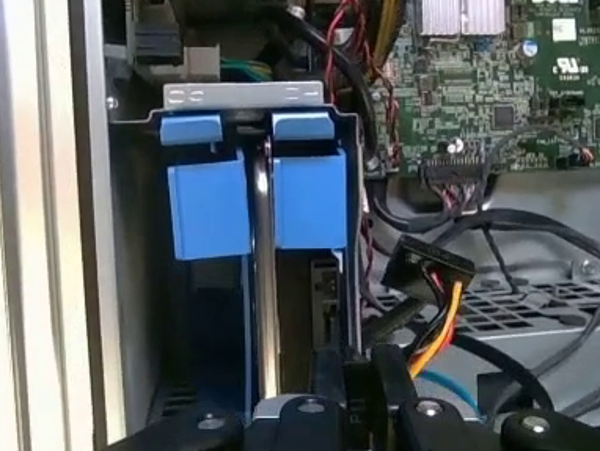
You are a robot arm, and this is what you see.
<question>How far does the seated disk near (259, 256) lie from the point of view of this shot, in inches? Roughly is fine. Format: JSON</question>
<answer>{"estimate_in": 7}</answer>
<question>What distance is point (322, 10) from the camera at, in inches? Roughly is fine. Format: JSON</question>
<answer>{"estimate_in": 12}</answer>
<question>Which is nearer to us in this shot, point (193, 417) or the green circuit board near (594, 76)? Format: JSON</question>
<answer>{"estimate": "point (193, 417)"}</answer>
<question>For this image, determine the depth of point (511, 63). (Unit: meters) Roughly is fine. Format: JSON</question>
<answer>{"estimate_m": 0.32}</answer>
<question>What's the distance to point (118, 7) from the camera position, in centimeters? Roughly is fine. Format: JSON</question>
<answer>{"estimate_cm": 18}</answer>
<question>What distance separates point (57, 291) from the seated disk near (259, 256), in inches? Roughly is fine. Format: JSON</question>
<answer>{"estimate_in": 7}</answer>
